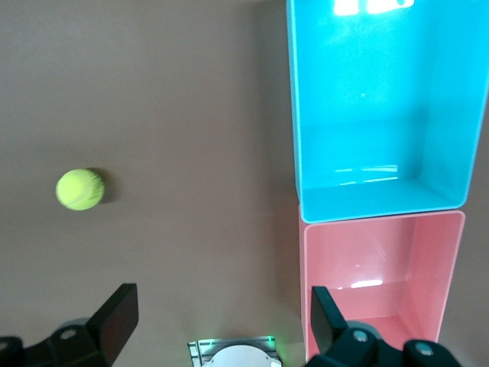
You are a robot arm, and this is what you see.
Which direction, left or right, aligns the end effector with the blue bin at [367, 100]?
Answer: right
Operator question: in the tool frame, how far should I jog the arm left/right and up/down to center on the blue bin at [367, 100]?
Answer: 20.7 cm right / 15.8 cm up
